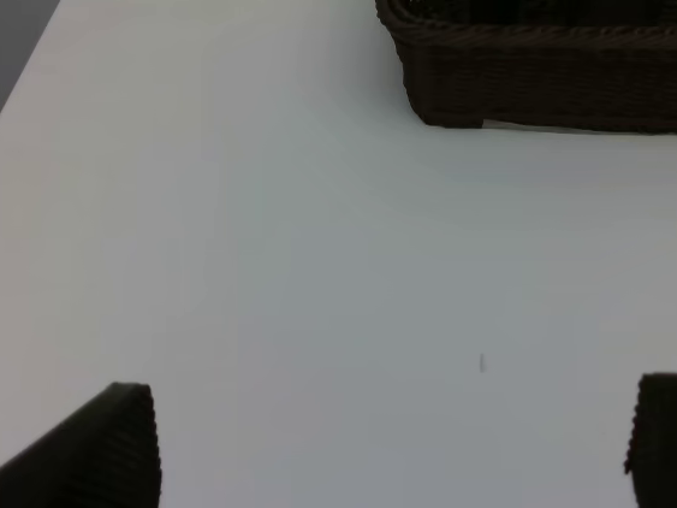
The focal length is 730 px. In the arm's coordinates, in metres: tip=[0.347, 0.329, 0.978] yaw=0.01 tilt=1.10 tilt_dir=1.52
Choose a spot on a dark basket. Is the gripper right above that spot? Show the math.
Dark basket: at (676, 75)
Going straight down, the gripper lands: below the picture
Gap right in the picture ~ 0.217 m
Gap up in the picture ~ 0.326 m
Picture right, in the arm's axes = (cos(yaw), sin(yaw)) = (cos(0.01), sin(0.01)) = (1.000, 0.010)
Picture up, in the arm's axes = (-sin(yaw), cos(yaw)) = (-0.010, 1.000)
Move = gap right * picture right + gap up * picture up = 0.217 * (1.000, 0.010) + 0.326 * (-0.010, 1.000) = (0.214, 0.328) m
Goal = tip + move = (0.347, 0.329) + (0.214, 0.328) = (0.561, 0.657) m
Distance to move = sqrt(0.214**2 + 0.328**2) = 0.392 m
Lined up (within 0.02 m)? 0.392 >= 0.02, so no
